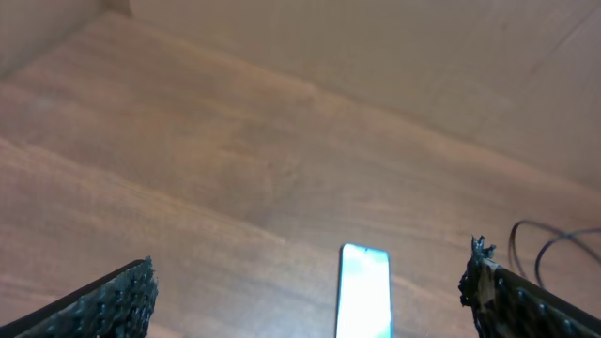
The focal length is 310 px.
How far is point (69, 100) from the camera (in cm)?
51.7
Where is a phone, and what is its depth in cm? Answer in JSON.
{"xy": [363, 319], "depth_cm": 41.2}
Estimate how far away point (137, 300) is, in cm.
8.8
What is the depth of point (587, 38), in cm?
50.1
